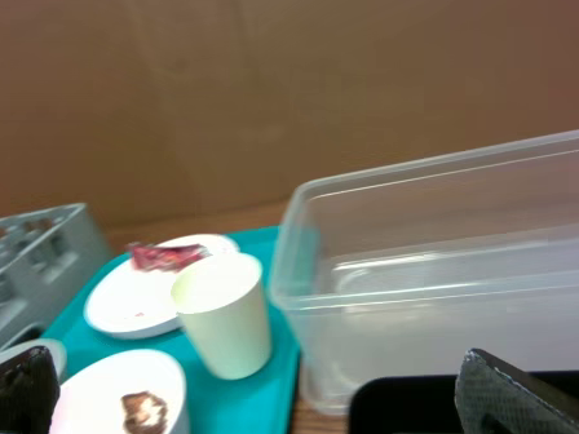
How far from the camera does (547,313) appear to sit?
9.41 inches

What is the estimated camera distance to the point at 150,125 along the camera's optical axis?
63.3cm

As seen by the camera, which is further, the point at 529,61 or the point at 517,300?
the point at 529,61

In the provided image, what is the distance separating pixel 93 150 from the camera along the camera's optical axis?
67.1 centimetres

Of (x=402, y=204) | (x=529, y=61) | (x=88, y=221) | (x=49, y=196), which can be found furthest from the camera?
(x=49, y=196)

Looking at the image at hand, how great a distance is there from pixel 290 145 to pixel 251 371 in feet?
1.179

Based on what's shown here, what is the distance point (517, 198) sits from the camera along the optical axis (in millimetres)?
388

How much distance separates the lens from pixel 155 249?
1.726 feet

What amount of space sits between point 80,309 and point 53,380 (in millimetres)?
463

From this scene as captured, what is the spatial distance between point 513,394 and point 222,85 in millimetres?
569

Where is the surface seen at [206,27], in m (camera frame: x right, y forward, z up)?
(-0.112, 0.551, 0.253)

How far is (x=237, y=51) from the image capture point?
560 mm

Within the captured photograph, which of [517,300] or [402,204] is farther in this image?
[402,204]

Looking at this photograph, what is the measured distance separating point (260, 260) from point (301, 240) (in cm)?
16.0

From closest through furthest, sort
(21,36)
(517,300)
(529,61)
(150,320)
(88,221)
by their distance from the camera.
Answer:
1. (517,300)
2. (150,320)
3. (529,61)
4. (88,221)
5. (21,36)

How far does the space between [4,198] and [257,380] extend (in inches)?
27.06

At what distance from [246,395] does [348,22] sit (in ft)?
1.453

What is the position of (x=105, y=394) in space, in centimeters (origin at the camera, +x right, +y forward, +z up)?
(-14.6, 32.1, -14.1)

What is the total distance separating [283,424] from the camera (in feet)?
0.930

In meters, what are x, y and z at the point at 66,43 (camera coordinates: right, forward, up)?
(-0.329, 0.591, 0.257)

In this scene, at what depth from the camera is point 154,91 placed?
606 millimetres

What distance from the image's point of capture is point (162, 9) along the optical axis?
1.800 feet

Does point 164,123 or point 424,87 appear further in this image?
point 164,123
